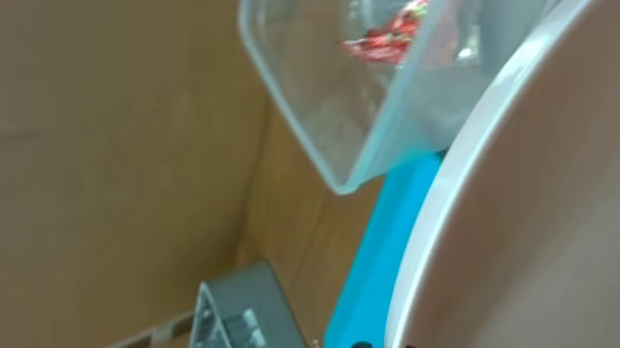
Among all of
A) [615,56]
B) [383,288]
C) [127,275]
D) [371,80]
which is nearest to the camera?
[615,56]

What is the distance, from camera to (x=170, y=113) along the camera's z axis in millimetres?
639

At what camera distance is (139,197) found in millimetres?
745

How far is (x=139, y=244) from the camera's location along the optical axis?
847mm

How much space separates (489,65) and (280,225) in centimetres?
49.9

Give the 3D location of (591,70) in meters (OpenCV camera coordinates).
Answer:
(0.054, -0.020, 0.095)

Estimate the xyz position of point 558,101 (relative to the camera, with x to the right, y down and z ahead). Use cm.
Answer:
(4.7, -1.4, 9.5)

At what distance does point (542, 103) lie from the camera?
9.4cm

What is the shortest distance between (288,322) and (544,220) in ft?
2.421

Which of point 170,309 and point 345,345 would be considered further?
point 170,309

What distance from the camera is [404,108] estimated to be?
287mm

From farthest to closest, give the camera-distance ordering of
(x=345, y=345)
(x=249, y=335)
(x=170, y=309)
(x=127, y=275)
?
(x=170, y=309) → (x=127, y=275) → (x=249, y=335) → (x=345, y=345)

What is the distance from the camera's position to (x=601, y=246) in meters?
0.114

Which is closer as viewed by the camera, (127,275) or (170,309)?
(127,275)

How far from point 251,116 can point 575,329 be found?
2.051 feet

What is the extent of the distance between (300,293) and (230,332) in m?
0.116

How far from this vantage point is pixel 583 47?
0.301 feet

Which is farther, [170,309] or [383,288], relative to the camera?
[170,309]

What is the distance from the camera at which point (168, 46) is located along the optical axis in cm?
55.7

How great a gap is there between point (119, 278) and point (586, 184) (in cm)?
89.4

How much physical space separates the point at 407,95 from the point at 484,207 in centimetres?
18.8

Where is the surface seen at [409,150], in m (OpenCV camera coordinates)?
(0.068, -0.016, 0.356)

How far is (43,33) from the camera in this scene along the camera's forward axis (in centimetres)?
48.3
